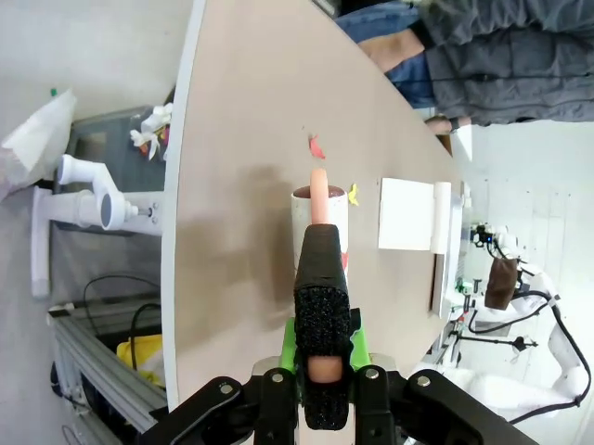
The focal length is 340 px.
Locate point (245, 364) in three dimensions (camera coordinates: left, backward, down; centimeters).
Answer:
(4.2, -25.6, 11.2)

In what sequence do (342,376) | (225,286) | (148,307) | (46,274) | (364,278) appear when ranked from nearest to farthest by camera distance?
(342,376) < (225,286) < (364,278) < (46,274) < (148,307)

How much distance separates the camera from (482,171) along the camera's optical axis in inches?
133.29

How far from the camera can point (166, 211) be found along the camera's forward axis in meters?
0.20

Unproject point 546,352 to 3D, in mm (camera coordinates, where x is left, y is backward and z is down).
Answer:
(-2734, -2802, 1379)

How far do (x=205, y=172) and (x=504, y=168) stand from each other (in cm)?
387.6

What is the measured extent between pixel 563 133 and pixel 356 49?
3.78m

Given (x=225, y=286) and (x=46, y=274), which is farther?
(x=46, y=274)

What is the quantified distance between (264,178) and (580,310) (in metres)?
3.98

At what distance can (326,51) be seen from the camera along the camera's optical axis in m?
0.33

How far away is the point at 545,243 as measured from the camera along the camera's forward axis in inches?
115.69

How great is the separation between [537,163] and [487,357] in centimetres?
223.7

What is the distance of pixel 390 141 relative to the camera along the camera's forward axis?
49.5 cm

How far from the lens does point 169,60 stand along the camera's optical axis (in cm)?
106.2

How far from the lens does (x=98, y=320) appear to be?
0.81 metres

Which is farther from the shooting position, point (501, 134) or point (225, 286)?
point (501, 134)

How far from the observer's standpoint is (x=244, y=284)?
0.826 ft
